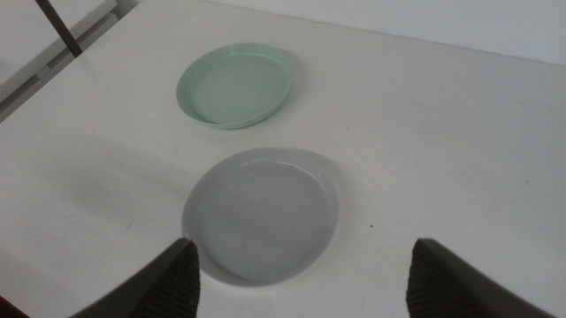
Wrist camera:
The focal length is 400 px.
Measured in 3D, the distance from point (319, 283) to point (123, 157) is 13.4 inches.
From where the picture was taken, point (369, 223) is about 17.7 inches away.
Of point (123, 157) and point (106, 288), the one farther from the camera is point (123, 157).
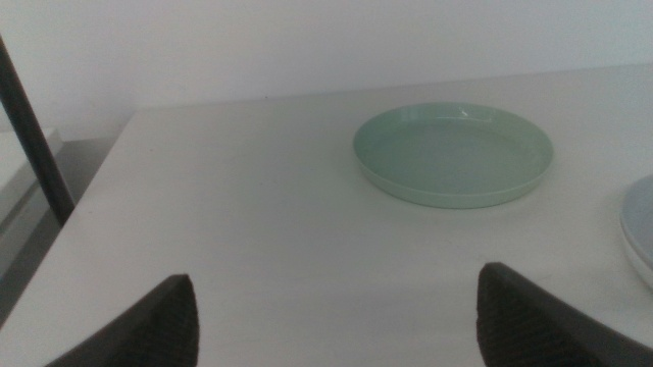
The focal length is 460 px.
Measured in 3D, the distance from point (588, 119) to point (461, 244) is 10.7 inches.
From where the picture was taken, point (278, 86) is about 24.5 inches away.
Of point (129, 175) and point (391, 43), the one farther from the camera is point (391, 43).
